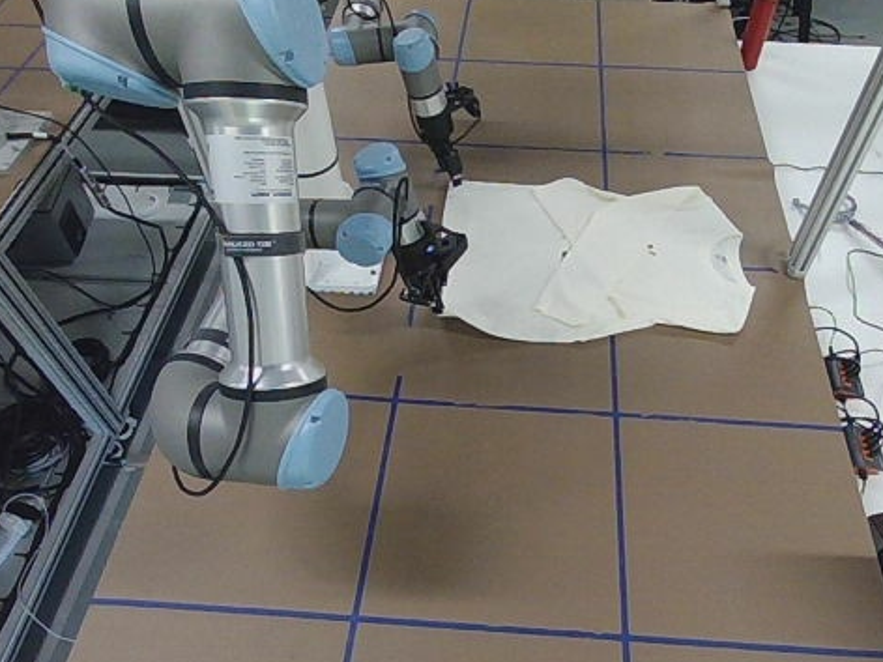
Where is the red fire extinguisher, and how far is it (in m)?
(754, 42), 2.058 m
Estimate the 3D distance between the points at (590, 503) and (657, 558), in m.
0.136
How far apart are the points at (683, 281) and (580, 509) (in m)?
0.595
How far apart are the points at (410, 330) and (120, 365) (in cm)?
134.0
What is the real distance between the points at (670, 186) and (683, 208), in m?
0.074
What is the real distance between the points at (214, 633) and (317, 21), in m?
0.806
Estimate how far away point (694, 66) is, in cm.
193.9
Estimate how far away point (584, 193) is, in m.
1.599
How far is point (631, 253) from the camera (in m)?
1.467
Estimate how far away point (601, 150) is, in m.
1.702
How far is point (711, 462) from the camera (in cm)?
118.1
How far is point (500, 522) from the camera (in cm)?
111.4
